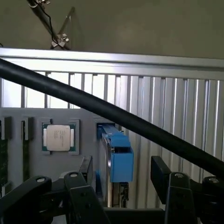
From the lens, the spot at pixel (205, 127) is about 336 mm away.
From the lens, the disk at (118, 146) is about 152 mm away.
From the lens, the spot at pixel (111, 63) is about 320 mm away.
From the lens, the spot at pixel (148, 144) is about 325 mm away.
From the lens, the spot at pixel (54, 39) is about 682 mm away.
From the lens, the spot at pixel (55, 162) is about 302 mm away.
